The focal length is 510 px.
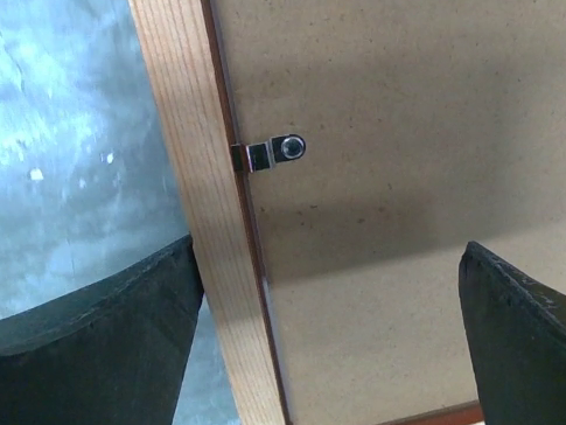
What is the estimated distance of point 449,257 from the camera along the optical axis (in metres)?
0.17

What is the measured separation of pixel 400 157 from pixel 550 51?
53mm

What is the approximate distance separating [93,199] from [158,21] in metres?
0.06

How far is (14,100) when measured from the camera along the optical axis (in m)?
0.13

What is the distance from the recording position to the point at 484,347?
0.383 feet

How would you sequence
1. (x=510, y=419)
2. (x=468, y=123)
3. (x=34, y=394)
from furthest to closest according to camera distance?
1. (x=468, y=123)
2. (x=510, y=419)
3. (x=34, y=394)

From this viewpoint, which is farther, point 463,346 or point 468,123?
point 463,346

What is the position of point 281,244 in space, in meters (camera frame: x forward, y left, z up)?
(0.157, 0.000, -0.010)

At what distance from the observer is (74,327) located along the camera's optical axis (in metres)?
0.09

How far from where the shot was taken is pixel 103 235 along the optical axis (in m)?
0.16

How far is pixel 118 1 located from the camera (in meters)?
0.12

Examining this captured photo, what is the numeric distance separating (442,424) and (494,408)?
0.333ft

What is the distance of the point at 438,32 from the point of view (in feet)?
0.42

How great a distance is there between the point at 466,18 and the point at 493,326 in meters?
0.08

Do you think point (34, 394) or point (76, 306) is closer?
point (34, 394)

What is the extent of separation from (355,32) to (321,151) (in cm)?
3.4

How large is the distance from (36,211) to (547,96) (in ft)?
0.49

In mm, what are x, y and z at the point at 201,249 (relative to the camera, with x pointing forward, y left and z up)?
(140, 21, -10)

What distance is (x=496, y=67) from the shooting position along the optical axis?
13.5cm

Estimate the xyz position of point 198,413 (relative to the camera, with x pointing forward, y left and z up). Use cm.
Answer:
(20.0, 3.1, -7.6)

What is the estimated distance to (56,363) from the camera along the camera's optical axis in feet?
0.26

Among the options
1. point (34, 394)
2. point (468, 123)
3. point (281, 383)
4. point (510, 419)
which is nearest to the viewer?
point (34, 394)

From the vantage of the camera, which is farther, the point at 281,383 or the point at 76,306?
the point at 281,383
